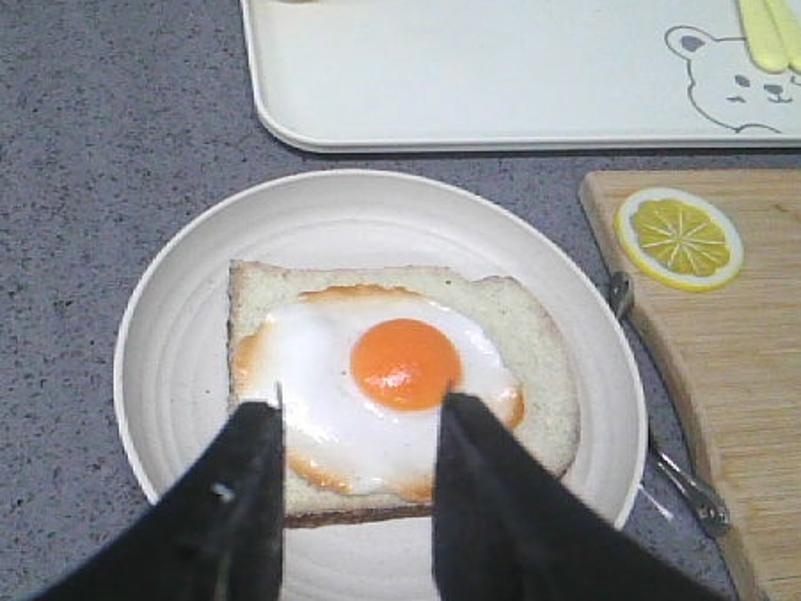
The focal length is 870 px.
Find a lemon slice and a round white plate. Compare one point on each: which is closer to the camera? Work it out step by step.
Lemon slice: pixel (672, 232), depth ~ 40.2 cm
Round white plate: pixel (357, 582), depth ~ 29.7 cm
Depths: 29.7 < 40.2
Answer: round white plate
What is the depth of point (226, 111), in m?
0.44
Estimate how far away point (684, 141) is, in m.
0.46
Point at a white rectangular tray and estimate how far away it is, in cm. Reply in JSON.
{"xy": [542, 13], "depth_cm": 53.1}
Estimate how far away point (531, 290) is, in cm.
37.4
